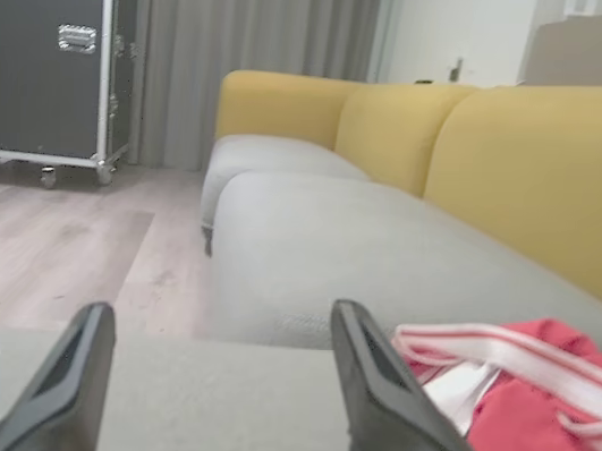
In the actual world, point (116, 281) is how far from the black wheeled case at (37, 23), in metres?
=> 1.45
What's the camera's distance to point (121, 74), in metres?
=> 2.81
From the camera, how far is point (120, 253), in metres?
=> 1.80
